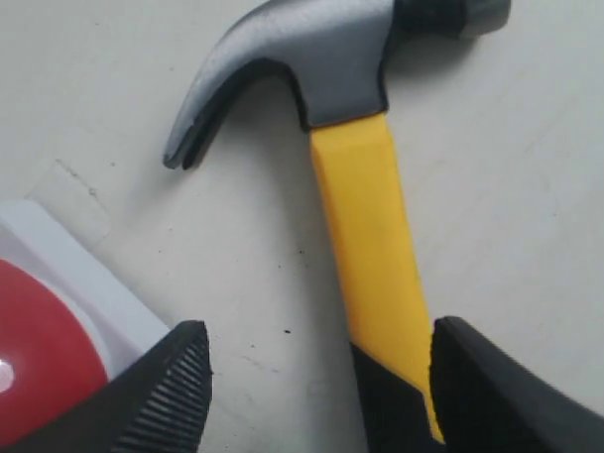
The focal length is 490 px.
claw alignment to the yellow-and-black handle at (358, 229) (centimeters):
right: 1.1 and up: 2.1
TCP approach offset of the yellow-and-black handle at (358, 229) (centimeters):
3.2
